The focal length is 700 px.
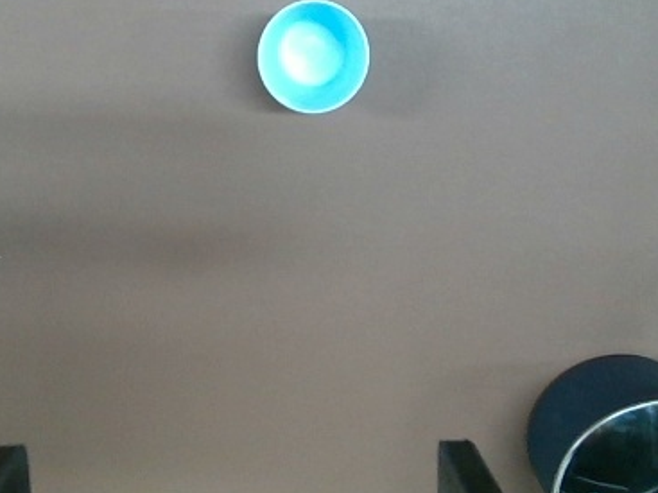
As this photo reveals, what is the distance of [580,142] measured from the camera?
0.569 metres

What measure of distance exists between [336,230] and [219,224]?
0.323 feet

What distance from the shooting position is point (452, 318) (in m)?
0.616

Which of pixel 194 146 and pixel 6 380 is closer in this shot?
pixel 194 146

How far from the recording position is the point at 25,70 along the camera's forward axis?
538 millimetres

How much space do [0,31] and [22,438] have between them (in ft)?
1.224

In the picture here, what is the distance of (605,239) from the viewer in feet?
1.956

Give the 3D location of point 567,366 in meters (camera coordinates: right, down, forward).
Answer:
(0.209, 0.105, 0.635)

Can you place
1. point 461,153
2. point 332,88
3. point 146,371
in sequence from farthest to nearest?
point 146,371, point 461,153, point 332,88

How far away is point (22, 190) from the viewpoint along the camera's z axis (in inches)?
22.43

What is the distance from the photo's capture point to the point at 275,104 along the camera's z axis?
1.816ft

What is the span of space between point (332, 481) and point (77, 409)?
0.808 feet

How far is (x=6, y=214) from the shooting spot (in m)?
0.576

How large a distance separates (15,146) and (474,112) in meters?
0.378

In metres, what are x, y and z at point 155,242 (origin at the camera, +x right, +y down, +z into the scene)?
(-0.149, -0.003, 0.588)

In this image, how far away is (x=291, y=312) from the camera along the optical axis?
611mm

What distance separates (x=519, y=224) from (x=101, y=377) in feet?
1.286

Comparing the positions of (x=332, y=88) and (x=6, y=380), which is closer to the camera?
(x=332, y=88)

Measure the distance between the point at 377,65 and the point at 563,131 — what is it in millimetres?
160

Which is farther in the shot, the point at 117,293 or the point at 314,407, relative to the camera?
the point at 314,407

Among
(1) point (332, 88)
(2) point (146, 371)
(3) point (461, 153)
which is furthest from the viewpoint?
(2) point (146, 371)

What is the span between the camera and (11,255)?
588mm

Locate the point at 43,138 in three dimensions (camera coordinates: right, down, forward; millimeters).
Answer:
(-237, -89, 556)
